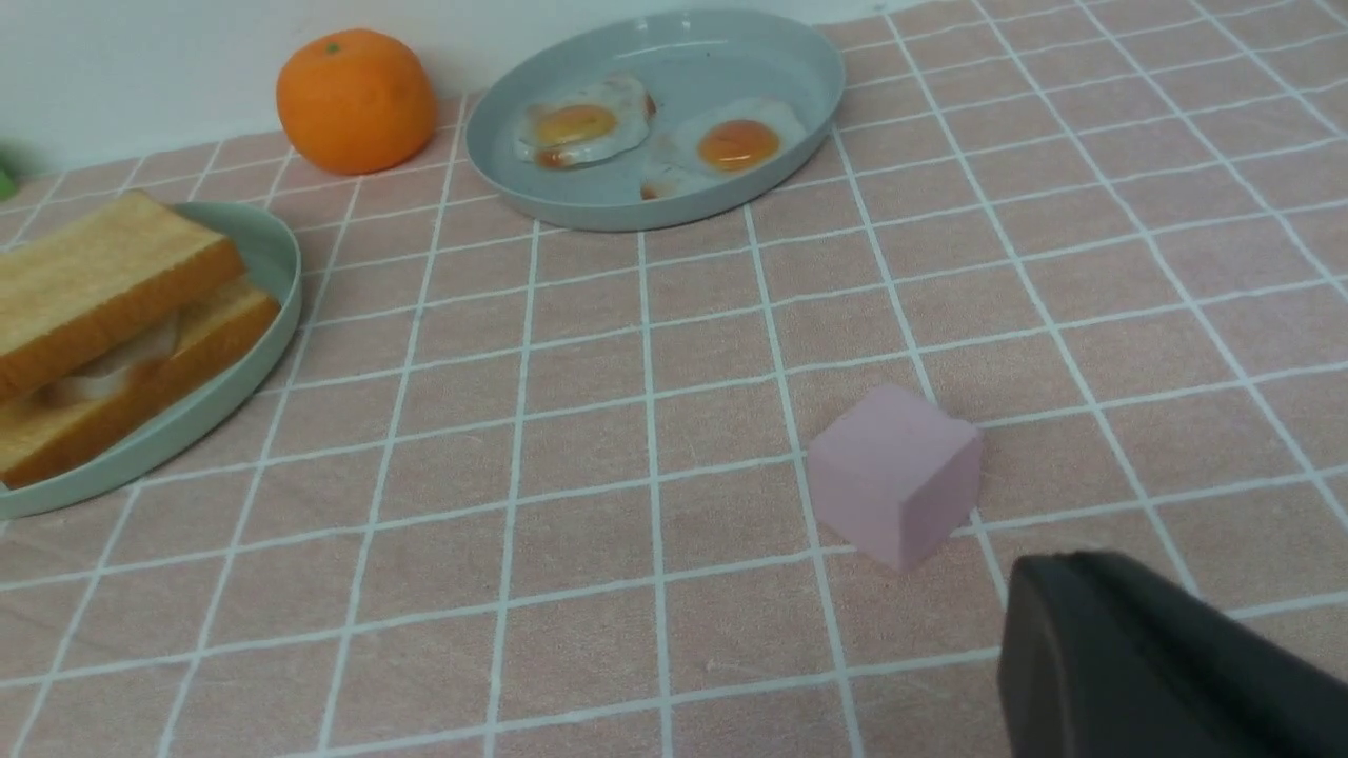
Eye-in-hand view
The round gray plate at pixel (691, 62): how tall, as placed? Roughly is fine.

2 cm.

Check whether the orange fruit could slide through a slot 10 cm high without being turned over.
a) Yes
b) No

a) Yes

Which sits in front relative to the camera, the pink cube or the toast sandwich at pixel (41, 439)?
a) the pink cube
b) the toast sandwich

a) the pink cube

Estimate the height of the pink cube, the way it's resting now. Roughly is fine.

4 cm.

